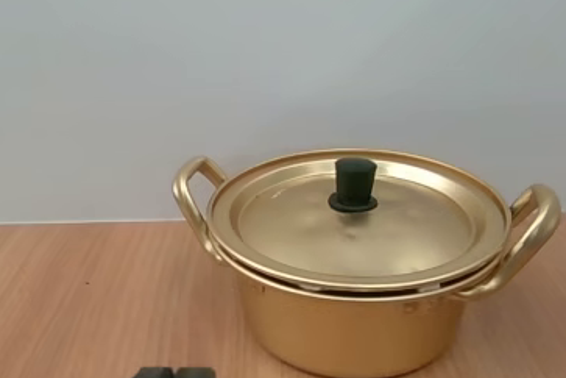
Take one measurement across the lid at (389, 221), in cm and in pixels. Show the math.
Real size ≈ 15.7 cm
Endpoints: (211, 221), (509, 221)
Size in pixels = 509 − 211 = 298 px
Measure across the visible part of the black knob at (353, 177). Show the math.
Real size ≈ 2.9 cm
Endpoints: (353, 158), (353, 211)
Size in pixels = 211 − 158 = 53 px
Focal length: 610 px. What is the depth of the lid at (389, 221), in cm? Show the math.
Depth = focal length × real size / size in pixels = 610 × 15.7 / 298 = 32.1 cm
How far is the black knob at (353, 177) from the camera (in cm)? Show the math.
Depth = focal length × real size / size in pixels = 610 × 2.9 / 53 = 33.4 cm
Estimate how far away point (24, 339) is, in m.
0.37
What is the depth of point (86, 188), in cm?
50.0
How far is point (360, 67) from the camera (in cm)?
44.5
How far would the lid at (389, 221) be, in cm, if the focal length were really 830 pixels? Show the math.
Depth = focal length × real size / size in pixels = 830 × 15.7 / 298 = 43.7 cm
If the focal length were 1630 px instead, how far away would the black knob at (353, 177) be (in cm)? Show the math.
Depth = focal length × real size / size in pixels = 1630 × 2.9 / 53 = 89.2 cm
